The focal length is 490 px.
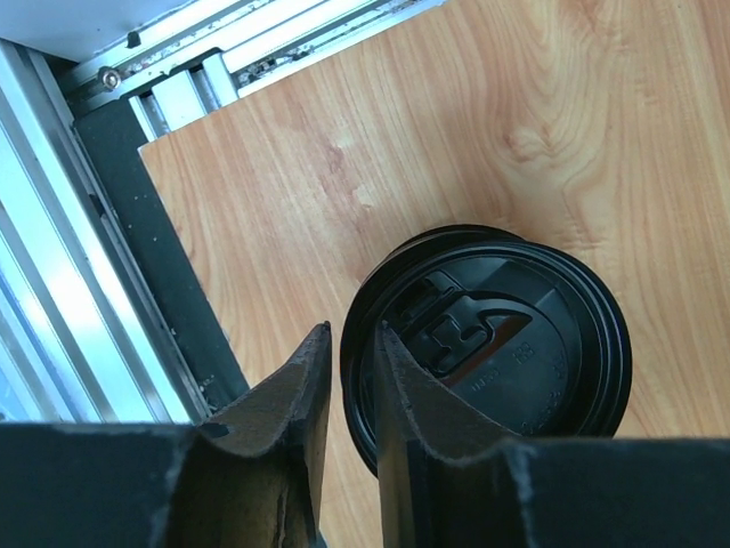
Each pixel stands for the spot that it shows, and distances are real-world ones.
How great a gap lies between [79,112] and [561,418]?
27.8 cm

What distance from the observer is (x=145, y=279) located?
10.44 inches

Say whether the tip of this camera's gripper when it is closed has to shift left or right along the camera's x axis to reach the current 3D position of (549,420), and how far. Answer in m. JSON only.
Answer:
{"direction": "right", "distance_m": 0.067}

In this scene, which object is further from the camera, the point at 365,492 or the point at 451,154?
the point at 365,492

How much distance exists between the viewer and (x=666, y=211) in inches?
8.48

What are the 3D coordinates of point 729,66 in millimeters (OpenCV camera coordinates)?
(148, -84, 201)

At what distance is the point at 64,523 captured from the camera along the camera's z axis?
0.030 meters

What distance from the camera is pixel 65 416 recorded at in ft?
0.876

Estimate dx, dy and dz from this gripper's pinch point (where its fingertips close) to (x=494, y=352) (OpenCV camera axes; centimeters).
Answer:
(4.6, 0.7, 1.3)

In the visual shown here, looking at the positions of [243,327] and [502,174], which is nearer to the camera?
[502,174]

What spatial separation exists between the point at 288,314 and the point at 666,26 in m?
0.204

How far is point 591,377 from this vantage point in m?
0.162

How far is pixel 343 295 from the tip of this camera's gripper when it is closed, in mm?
89

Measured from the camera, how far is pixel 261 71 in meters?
0.240

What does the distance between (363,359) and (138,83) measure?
0.204m

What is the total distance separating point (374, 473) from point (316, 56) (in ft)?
0.609

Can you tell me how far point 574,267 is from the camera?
153mm

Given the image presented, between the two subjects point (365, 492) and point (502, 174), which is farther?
point (365, 492)

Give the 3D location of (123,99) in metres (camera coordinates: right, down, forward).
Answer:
(-0.123, -0.088, 0.247)

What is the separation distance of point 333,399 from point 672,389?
16.2cm

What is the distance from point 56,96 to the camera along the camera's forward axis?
251 mm

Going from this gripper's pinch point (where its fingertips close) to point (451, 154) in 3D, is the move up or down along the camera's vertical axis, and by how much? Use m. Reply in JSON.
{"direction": "up", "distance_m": 0.072}

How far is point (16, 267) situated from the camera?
0.253 m

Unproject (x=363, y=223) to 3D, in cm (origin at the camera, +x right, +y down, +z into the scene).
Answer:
(-0.1, -2.3, 22.9)

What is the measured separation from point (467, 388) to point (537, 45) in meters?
0.145
